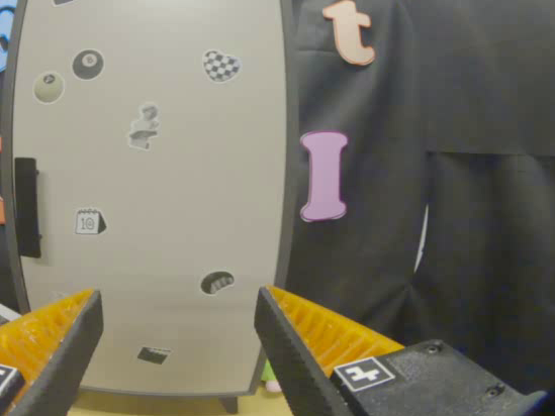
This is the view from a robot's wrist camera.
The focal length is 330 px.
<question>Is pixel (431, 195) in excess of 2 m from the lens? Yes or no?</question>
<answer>no</answer>
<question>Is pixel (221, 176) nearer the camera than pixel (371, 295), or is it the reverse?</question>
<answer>pixel (221, 176)</answer>
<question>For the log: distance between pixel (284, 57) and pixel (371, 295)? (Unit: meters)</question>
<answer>1.099 m</answer>
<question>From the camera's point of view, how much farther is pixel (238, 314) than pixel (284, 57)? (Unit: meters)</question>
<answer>0.069 m</answer>
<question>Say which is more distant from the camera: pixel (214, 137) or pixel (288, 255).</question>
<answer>pixel (288, 255)</answer>
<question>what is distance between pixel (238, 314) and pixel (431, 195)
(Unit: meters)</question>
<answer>0.986 m</answer>
